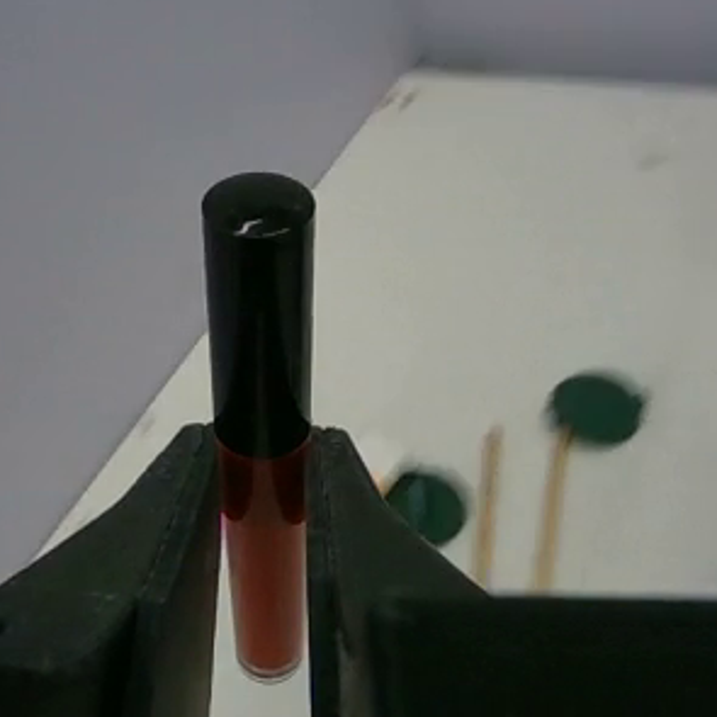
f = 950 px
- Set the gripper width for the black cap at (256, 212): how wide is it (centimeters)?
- roughly 1.2 cm
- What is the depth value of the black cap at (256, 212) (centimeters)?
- roughly 10.9 cm
